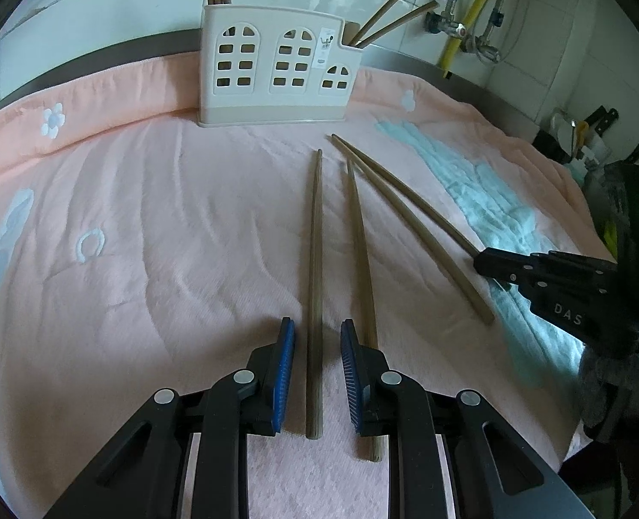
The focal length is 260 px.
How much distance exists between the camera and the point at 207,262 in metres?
0.141

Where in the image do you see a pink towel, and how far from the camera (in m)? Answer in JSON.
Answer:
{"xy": [144, 241], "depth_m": 0.140}

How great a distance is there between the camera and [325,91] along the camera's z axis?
0.277 m

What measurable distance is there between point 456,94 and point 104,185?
635mm

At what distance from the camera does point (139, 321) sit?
0.109 m

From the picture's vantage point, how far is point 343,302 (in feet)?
0.469

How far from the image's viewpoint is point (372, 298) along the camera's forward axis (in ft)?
0.485

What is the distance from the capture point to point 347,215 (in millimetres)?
192

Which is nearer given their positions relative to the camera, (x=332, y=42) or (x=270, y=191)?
(x=270, y=191)

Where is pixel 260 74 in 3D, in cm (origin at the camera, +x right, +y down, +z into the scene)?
(-6.2, -19.8, 22.6)

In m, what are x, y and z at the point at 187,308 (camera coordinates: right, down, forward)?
(-0.067, 0.025, 0.121)

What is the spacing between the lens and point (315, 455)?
0.090m

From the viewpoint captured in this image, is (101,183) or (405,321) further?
(101,183)

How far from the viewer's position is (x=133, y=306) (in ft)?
0.369

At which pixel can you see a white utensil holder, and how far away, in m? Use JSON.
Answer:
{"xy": [278, 66], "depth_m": 0.225}

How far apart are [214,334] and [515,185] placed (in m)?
0.465

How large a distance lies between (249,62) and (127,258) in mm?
224

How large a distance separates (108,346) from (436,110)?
578mm

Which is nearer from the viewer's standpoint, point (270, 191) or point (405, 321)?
point (405, 321)
